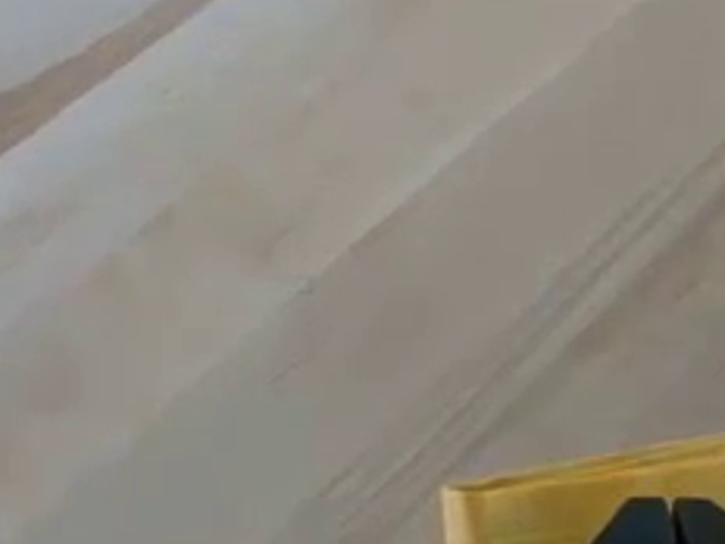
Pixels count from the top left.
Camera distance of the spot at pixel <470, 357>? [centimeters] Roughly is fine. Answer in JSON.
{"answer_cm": 29}
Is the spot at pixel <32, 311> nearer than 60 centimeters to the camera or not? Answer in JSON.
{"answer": true}
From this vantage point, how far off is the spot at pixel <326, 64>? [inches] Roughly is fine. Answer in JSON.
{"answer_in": 13}
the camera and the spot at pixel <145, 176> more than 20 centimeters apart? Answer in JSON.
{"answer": true}
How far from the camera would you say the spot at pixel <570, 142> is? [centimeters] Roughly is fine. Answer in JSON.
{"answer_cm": 31}
